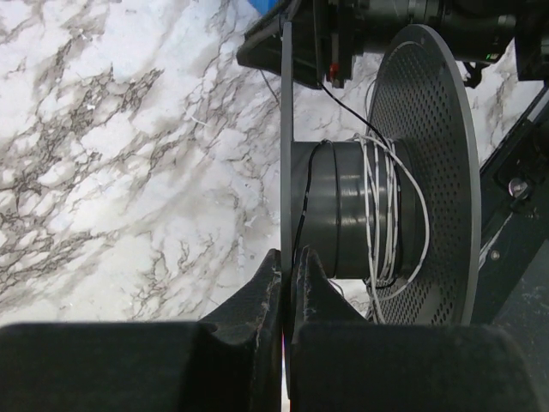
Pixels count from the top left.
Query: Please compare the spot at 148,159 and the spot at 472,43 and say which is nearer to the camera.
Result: The spot at 472,43.
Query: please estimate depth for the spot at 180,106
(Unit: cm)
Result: 45.4 centimeters.
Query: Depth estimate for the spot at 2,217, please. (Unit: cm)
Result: 42.0 centimeters.
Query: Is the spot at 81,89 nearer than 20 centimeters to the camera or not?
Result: No.
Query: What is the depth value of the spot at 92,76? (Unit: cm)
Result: 45.2 centimeters.
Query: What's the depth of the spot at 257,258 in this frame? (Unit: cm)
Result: 43.3 centimeters.
